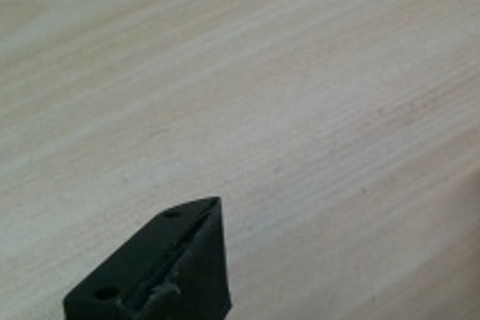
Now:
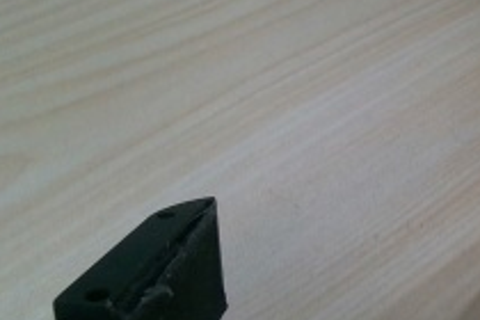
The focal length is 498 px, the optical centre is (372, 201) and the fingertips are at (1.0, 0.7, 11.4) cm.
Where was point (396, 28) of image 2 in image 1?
out of view
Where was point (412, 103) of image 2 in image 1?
out of view
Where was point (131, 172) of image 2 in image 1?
[143, 29]
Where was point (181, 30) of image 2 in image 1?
out of view
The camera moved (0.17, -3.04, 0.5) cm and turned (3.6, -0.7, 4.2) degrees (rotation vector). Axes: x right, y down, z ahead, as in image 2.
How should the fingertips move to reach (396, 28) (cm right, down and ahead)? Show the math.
Match in image 1: out of view, so can't triangulate
Estimated depth ≈ 20.2 cm
Right of the camera = (x − centre x) × depth ÷ focal length = (396 − 372) × 20.2 ÷ 498 = 1.0 cm
Down from the camera = (y − centre y) × depth ÷ focal length = (28 − 201) × 20.2 ÷ 498 = -7.0 cm
Offset = (right, down, depth) − fingertips = (1.0, -7.0, 20.2) − (1.0, 0.7, 11.4) = (0.0, -7.7, 8.8) cm
Would closing now pinch that exact spot? no
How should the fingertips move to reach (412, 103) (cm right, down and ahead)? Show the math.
Match in image 1: out of view, so can't triangulate
Estimated depth ≈ 18.4 cm
Right of the camera = (x − centre x) × depth ÷ focal length = (412 − 372) × 18.4 ÷ 498 = 1.5 cm
Down from the camera = (y − centre y) × depth ÷ focal length = (103 − 201) × 18.4 ÷ 498 = -3.6 cm
Offset = (right, down, depth) − fingertips = (1.5, -3.6, 18.4) − (1.0, 0.7, 11.4) = (0.5, -4.3, 7.0) cm
Would closing now pinch that exact spot? no
